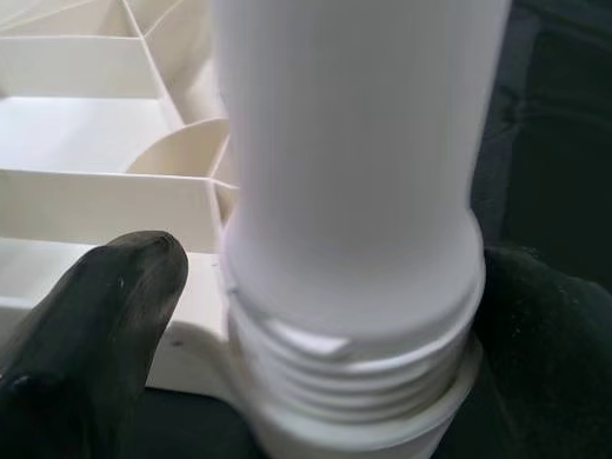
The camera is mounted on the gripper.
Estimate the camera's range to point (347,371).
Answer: I'd estimate 74 mm.
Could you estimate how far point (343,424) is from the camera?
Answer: The camera is 83 mm from point (343,424).
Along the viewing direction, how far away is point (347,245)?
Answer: Roughly 67 mm.
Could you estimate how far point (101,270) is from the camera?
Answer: Point (101,270) sits about 70 mm away.
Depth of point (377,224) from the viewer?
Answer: 65 mm or so.
